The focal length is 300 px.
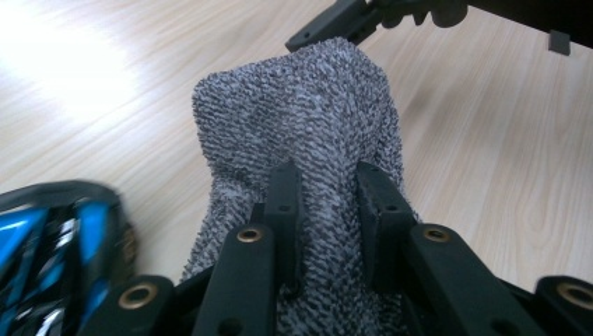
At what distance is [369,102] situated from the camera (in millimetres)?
99

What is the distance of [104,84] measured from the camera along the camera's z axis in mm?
246

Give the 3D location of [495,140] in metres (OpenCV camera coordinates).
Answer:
(0.164, -0.023, 0.248)

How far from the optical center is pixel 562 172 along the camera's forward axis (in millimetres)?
235

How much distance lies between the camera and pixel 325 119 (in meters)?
0.088

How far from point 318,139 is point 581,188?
0.254m

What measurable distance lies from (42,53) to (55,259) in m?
0.217

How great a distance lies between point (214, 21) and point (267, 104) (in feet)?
0.874

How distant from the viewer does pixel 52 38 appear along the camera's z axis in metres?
0.272

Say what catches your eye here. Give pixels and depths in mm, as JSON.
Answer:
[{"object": "sock", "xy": [301, 132], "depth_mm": 87}]

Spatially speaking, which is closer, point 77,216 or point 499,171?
point 77,216

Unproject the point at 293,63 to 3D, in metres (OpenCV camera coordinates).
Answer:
(-0.001, -0.034, 0.098)

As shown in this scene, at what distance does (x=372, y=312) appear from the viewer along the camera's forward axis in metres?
0.077

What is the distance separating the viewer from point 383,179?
85 mm

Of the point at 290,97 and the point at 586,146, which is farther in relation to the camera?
the point at 586,146

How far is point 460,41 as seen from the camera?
1.083 feet

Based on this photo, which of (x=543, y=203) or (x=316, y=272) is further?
(x=543, y=203)

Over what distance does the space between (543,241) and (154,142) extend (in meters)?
0.275
